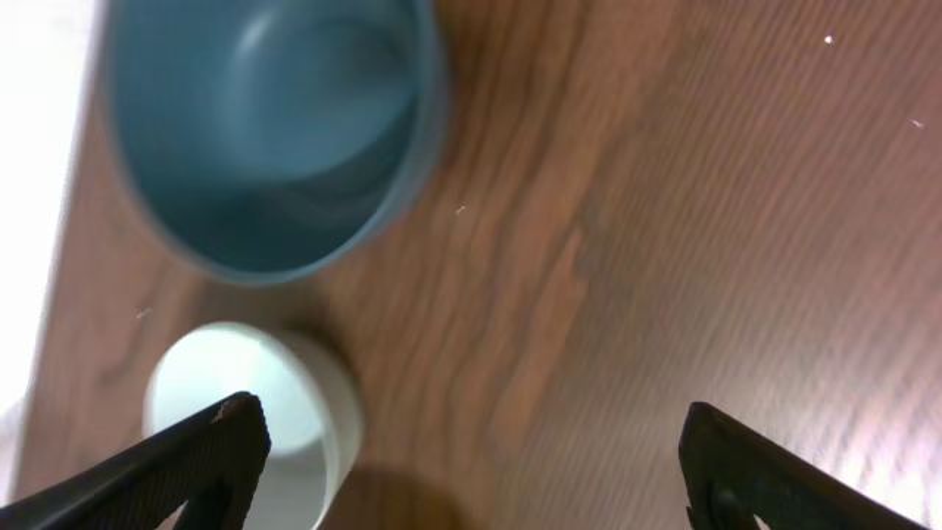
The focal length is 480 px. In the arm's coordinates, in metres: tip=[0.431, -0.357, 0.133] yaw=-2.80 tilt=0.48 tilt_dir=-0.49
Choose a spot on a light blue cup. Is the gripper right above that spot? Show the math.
Light blue cup: pixel (280, 94)
Going straight down, the gripper lands at: (565, 317)
Offset right in the image ≈ -0.154 m
Offset up in the image ≈ 0.113 m
Image right, in the arm's axes = (cos(yaw), sin(yaw)) = (cos(-2.80), sin(-2.80)) = (-0.942, -0.335)
Image up, in the arm's axes = (-sin(yaw), cos(yaw)) = (0.335, -0.942)
Move = offset right × image right + offset up × image up = -0.154 × (-0.942, -0.335) + 0.113 × (0.335, -0.942) = (0.183, -0.055) m
New position = tip + move = (0.431, -0.357) + (0.183, -0.055) = (0.614, -0.412) m
Distance to move = √(0.183² + (-0.055)²) = 0.191 m
Lined up (within 0.02 m)? 0.191 ≥ 0.02, so no
